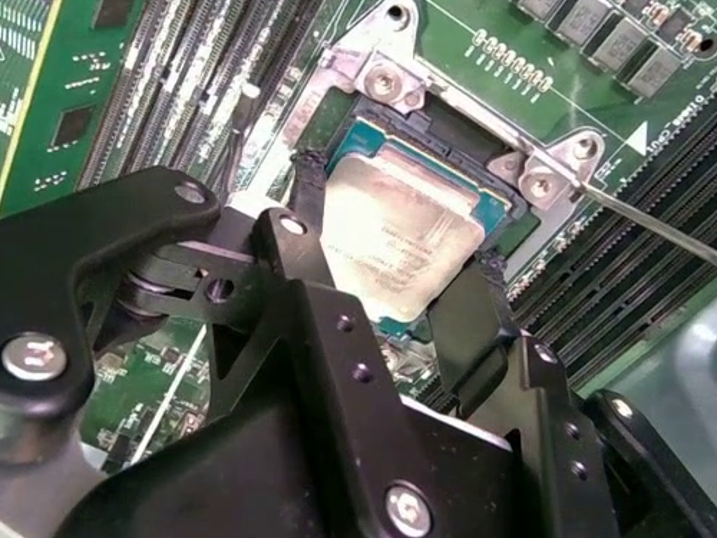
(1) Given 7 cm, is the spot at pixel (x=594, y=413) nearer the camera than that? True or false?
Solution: False
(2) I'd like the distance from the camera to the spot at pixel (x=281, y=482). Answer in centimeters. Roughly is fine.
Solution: Around 6 cm
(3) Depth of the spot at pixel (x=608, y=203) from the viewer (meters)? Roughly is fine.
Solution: Around 0.13 m
